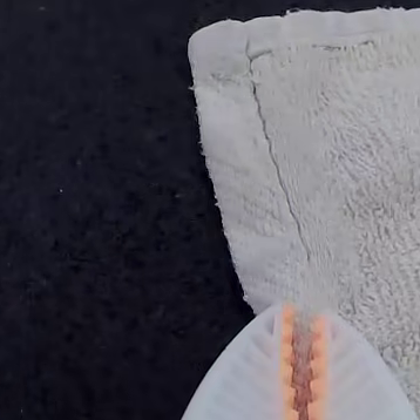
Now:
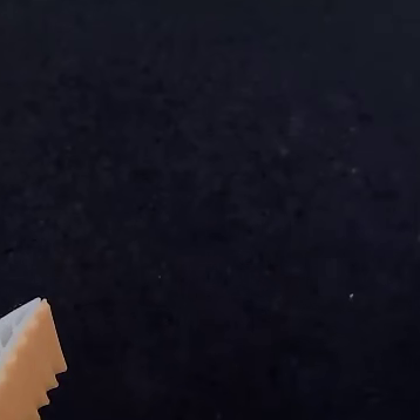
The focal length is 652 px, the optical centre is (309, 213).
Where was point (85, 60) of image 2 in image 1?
out of view
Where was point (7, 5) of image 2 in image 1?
out of view
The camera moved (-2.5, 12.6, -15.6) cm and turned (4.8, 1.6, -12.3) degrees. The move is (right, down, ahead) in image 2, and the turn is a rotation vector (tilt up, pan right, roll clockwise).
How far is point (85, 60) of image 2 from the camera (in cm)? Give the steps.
Same point in image 1: out of view, so can't triangulate
Estimated depth ≈ 22.0 cm
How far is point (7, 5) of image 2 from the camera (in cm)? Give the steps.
Same point in image 1: out of view, so can't triangulate
Estimated depth ≈ 22.5 cm
